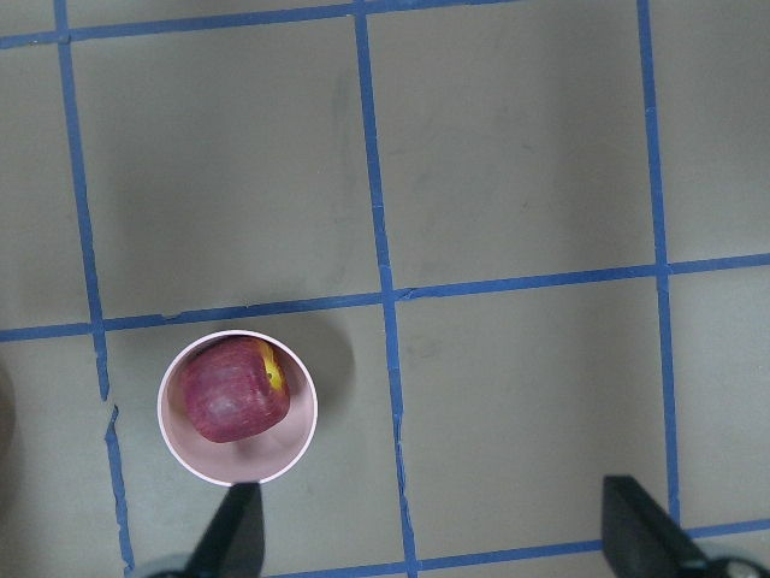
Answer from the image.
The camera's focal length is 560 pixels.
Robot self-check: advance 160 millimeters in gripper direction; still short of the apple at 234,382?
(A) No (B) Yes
B
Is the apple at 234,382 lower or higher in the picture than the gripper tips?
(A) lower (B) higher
B
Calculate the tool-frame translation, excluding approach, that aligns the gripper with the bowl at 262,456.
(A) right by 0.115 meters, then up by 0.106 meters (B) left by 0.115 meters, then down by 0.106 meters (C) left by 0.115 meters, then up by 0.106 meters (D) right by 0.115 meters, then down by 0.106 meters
B
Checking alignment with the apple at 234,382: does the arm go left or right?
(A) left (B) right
A
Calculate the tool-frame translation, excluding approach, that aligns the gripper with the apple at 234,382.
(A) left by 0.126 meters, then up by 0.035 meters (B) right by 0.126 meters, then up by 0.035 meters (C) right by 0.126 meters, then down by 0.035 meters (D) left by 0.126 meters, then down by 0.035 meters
D
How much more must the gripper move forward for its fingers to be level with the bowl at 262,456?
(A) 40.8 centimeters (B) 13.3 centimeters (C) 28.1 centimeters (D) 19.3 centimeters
C
